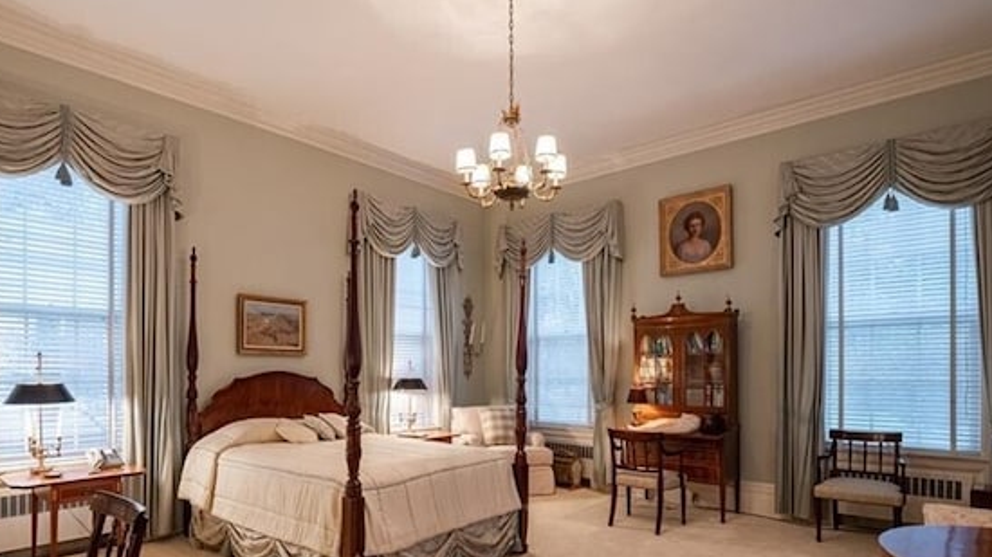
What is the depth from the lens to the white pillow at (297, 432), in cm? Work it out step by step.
Edges: (275, 430), (317, 435)
True size across the line of sight ~ 34.5 cm
Size in pixels = sqrt((317 - 275)**2 + (435 - 430)**2) = 42 px
Focal length ~ 600 px
Depth = focal length * true size / size in pixels = 600 * 34.5 / 42 = 492.9 cm
